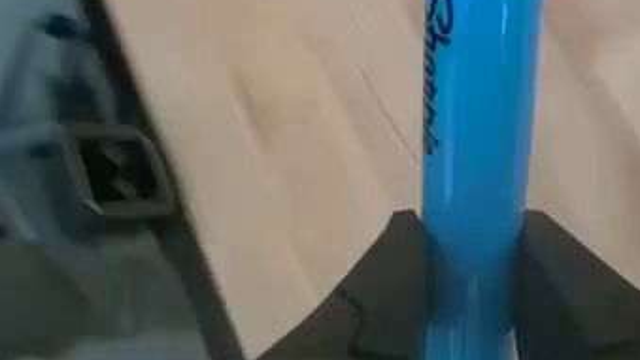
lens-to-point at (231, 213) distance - 30.8 cm
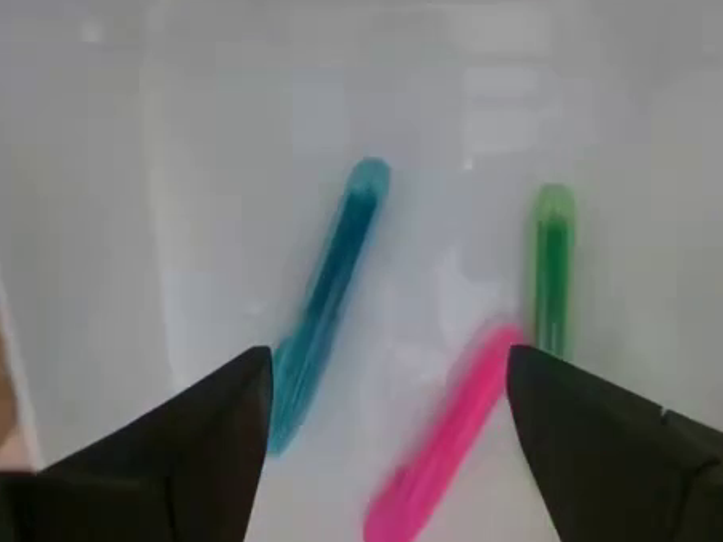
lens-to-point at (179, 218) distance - 13.6 cm
